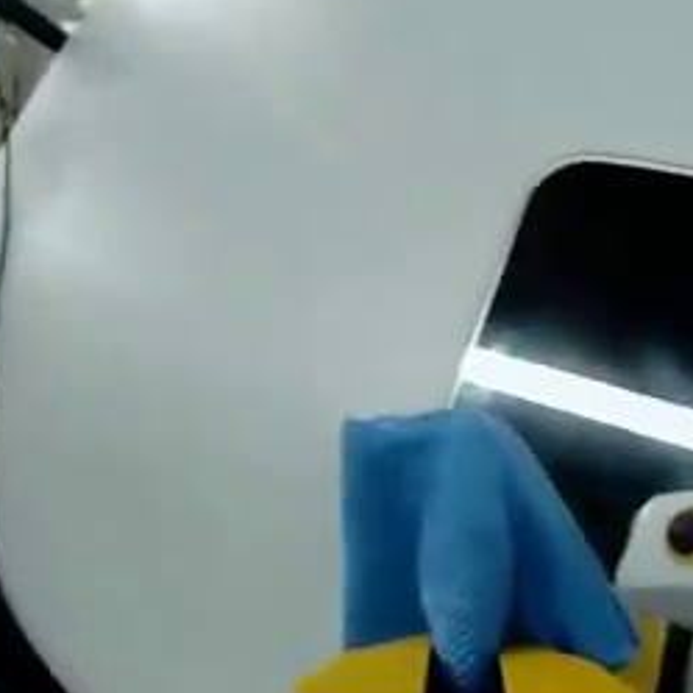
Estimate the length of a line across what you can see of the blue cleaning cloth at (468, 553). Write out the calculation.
True size ≈ 5.2 cm
Endpoints: (345, 569), (583, 539)
Size in pixels = sqrt((583 - 345)^2 + (569 - 539)^2) = 240 px
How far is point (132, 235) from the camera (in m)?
0.248
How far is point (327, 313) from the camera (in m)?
0.183
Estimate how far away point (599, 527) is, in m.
0.129
